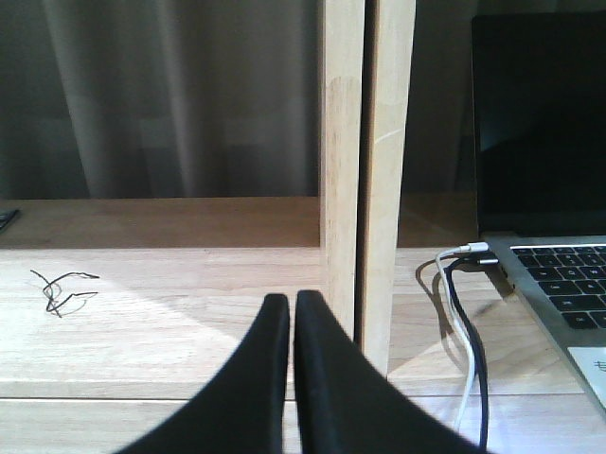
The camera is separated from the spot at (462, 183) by 0.633 m.
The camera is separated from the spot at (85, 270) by 0.441 m.
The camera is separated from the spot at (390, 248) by 0.275 m.
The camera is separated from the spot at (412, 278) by 0.418 m.
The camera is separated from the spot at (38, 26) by 0.586 m.
